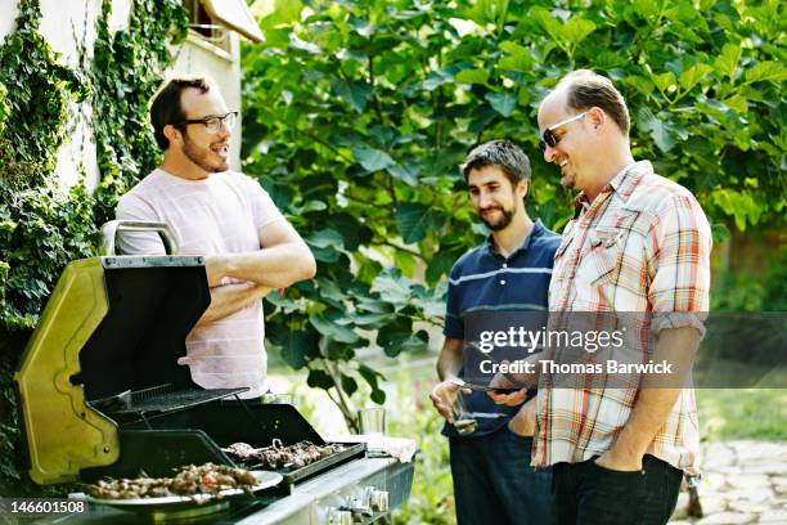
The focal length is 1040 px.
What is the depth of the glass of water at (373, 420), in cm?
344.9
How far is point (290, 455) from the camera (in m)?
2.621
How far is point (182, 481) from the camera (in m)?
2.148
